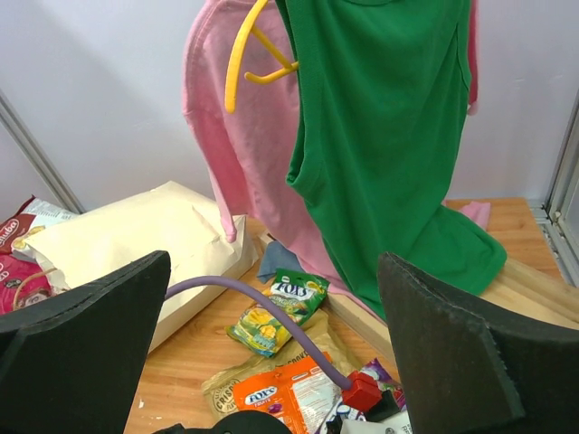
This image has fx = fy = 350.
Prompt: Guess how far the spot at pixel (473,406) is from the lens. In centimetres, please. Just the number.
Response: 7.5

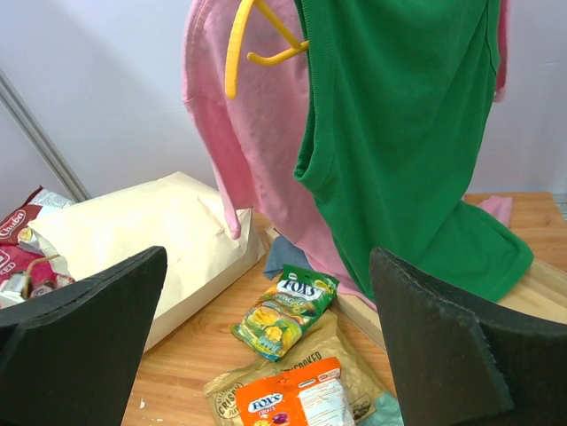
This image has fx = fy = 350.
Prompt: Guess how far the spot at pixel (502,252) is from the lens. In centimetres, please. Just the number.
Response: 49.0

